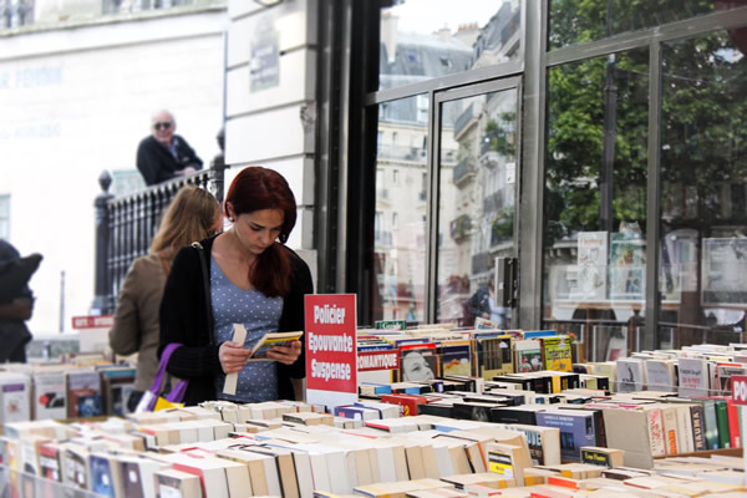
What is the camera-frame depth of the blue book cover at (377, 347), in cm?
376.2
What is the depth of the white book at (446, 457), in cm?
251.6
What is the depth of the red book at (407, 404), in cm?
325.6
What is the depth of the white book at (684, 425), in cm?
322.9
